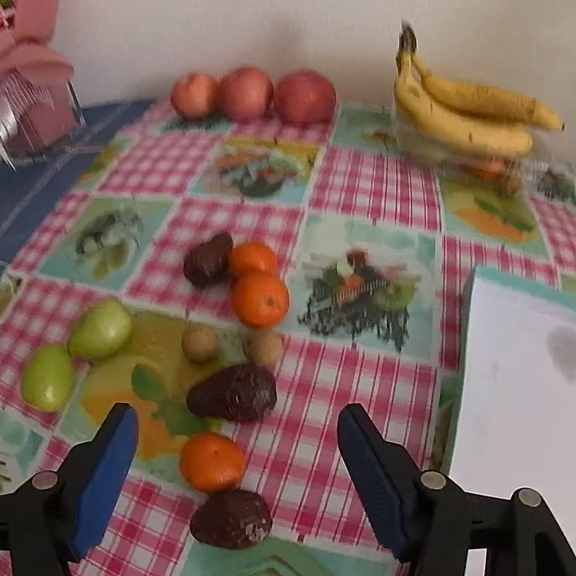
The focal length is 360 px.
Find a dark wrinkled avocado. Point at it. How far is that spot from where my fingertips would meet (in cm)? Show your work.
Where the fingertips would meet: at (237, 415), depth ≈ 12.9 cm
Dark wrinkled avocado: at (237, 393), depth ≈ 19.4 cm
Forward = object depth - fingertip depth = 19.4 - 12.9 = 6.5 cm
Right of the fingertips ≈ 0.1 cm
Down from the fingertips ≈ 0.6 cm
Straight-line distance = √(forward² + right² + down²) = √(6.5² + 0.1² + 0.6²) = 6.5 cm
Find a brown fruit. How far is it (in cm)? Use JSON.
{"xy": [235, 520], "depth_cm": 16.0}
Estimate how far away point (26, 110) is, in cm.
37.8
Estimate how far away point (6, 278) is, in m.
0.326
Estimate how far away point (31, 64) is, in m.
0.296
